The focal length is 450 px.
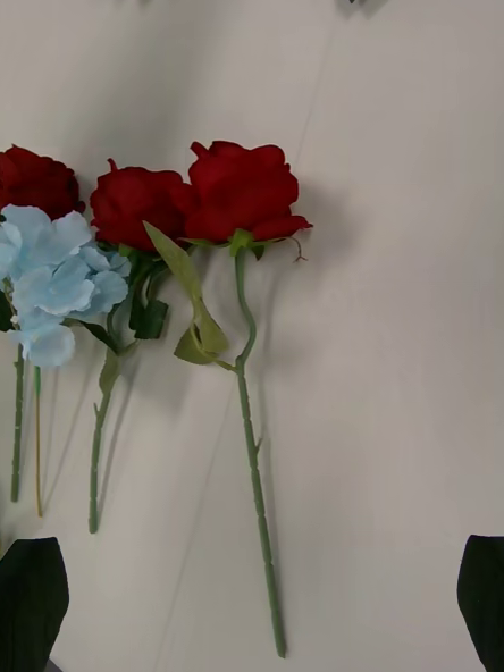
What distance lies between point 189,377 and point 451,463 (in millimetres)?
194

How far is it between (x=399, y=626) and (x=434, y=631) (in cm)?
2.0

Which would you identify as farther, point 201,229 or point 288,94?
point 288,94

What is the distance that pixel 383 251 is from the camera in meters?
0.28

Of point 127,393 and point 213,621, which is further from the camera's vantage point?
point 127,393

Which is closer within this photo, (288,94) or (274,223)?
(274,223)

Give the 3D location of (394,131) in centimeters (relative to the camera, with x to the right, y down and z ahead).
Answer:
(9.2, -13.2, 28.5)

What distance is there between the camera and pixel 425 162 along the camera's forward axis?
274 mm

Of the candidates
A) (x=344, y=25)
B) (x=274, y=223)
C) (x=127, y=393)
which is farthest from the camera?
(x=127, y=393)

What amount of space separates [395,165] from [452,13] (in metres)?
0.10

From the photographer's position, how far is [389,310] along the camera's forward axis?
0.28 m

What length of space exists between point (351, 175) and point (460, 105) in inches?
2.94

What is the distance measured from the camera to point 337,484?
0.29 m

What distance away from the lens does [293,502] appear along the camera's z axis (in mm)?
303

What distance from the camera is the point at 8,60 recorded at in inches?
19.68

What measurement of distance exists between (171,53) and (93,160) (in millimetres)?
119

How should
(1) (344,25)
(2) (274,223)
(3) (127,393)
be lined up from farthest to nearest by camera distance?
1. (3) (127,393)
2. (1) (344,25)
3. (2) (274,223)

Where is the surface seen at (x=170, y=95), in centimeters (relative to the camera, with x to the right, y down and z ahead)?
(-7.0, -20.7, 37.8)

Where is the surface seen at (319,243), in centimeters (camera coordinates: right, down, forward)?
(4.6, -6.3, 30.5)

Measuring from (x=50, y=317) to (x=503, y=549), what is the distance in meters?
0.29

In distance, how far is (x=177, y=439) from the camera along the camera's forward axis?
1.157 feet

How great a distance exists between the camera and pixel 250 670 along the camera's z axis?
12.27 inches

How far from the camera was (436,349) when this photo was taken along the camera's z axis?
26.6 centimetres
